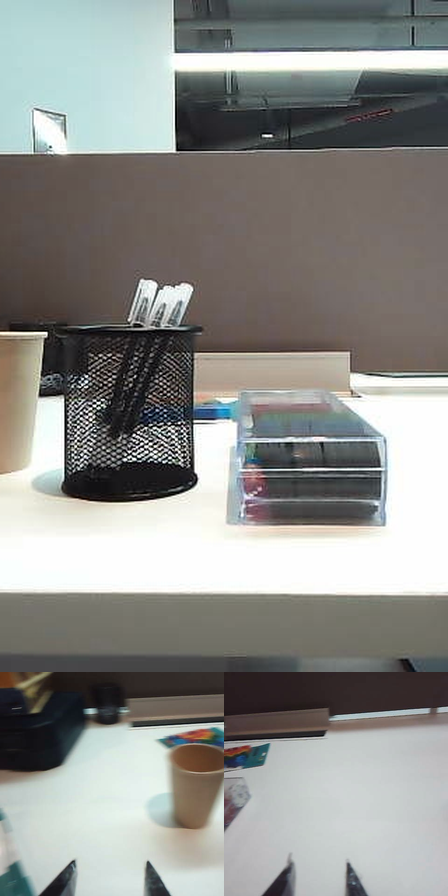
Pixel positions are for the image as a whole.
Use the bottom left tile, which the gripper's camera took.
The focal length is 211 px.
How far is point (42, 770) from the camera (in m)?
0.41
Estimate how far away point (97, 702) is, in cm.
58.9
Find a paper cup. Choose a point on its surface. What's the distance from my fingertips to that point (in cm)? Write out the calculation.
Where the fingertips would meet: pixel (110, 869), depth ≈ 9.5 cm
Paper cup: pixel (198, 784), depth ≈ 23.0 cm
Ahead = object depth − fingertip depth = 23.0 − 9.5 = 13.5 cm
Right of the fingertips ≈ 8.2 cm
Down from the fingertips ≈ -3.8 cm
Distance = √(ahead² + right² + down²) = √(13.5² + 8.2² + (-3.8)²) = 16.2 cm
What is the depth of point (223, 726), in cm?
57.8
